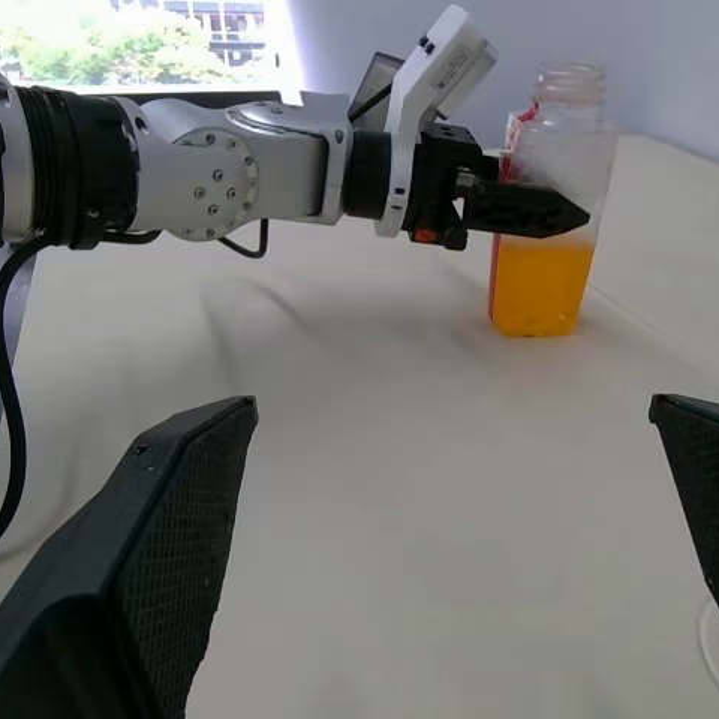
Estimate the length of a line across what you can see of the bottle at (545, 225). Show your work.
Actual span ~ 16.6 cm
Endpoints: (525, 336), (575, 63)
Span in pixels = sqrt((575 - 525)**2 + (336 - 63)**2) = 278 px
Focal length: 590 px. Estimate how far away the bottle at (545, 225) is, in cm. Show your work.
Distance = focal length * actual span / span in pixels = 590 * 16.6 / 278 = 35.2 cm
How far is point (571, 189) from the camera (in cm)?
34.1
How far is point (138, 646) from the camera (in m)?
0.061
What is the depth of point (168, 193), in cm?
28.2
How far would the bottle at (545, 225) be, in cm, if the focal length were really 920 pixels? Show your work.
Distance = focal length * actual span / span in pixels = 920 * 16.6 / 278 = 54.9 cm
